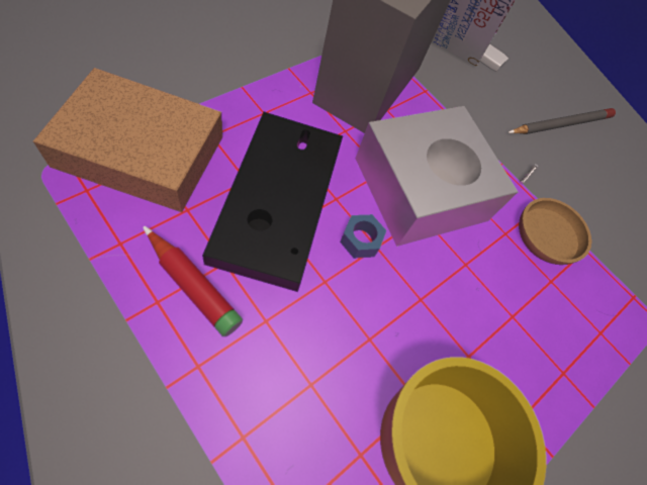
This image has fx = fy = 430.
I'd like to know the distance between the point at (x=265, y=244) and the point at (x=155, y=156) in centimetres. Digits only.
9
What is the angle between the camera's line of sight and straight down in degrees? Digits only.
29
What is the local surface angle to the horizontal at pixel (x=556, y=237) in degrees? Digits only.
0
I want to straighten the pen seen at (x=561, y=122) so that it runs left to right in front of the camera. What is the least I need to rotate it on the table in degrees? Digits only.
20
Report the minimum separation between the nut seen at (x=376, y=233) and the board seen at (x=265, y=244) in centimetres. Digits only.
2
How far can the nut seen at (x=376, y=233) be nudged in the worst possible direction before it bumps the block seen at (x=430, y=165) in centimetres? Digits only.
1
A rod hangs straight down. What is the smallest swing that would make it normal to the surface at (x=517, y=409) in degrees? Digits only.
82
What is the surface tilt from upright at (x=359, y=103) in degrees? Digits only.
0
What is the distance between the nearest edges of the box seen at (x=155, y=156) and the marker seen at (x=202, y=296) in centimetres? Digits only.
2
